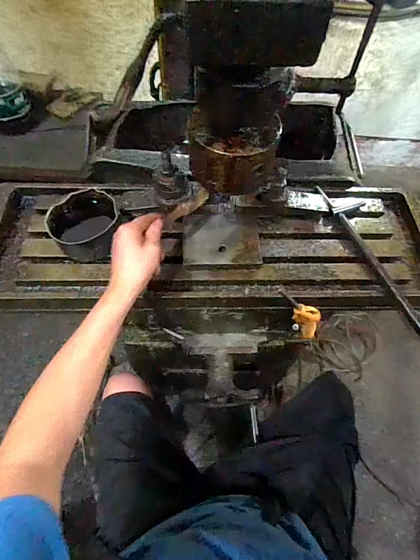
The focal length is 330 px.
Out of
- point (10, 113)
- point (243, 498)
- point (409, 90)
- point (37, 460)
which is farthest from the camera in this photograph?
point (409, 90)

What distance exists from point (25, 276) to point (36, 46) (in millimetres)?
1394

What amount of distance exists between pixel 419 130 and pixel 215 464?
1.959m

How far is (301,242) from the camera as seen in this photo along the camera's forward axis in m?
0.569

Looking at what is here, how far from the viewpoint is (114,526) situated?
52.3 centimetres

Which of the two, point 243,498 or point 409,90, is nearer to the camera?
point 243,498

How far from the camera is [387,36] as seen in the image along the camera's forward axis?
4.755 ft

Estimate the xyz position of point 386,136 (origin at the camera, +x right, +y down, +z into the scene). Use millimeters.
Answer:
(990, -806, 1806)

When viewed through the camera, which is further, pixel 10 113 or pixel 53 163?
pixel 53 163

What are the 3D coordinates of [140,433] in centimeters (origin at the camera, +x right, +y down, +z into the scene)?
(-13.1, 28.8, 62.6)

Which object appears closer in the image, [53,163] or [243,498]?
[243,498]

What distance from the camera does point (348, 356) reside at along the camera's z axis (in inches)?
53.19

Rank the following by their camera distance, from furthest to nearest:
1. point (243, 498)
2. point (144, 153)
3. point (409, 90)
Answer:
point (409, 90), point (144, 153), point (243, 498)

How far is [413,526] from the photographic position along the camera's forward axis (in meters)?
1.130

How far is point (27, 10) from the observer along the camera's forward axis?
1.302 meters

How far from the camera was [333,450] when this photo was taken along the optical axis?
1.915 ft

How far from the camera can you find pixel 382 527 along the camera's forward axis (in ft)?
3.715

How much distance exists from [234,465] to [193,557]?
0.263 metres

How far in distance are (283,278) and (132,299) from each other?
260mm

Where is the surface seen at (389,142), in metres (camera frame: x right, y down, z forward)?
(1.022, -0.784, 1.833)

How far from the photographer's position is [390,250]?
57.4 centimetres

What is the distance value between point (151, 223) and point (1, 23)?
4.975 ft

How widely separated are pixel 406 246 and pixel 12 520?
690 mm
